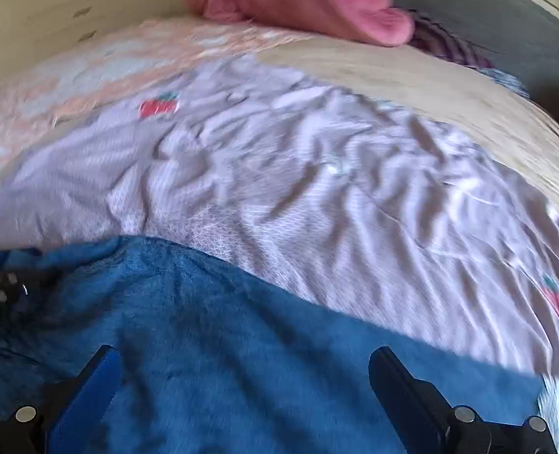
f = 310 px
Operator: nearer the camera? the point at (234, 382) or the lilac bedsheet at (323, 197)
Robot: That would be the point at (234, 382).
